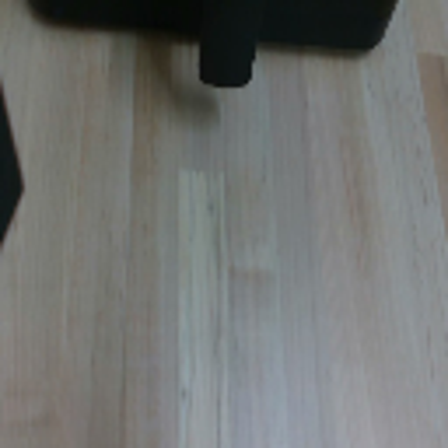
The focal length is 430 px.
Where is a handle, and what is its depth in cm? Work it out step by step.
Position in the image: (229, 57)
Opposite edges: (200, 40), (253, 45)
Span in the image = sqrt((253 - 200)^2 + (45 - 40)^2) = 53 px
Physical span: about 3.2 cm
Depth = focal length * physical span / span in the image = 430 * 3.2 / 53 = 26.0 cm
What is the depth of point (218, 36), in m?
0.265
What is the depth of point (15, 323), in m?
0.254
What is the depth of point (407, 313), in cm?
29.2
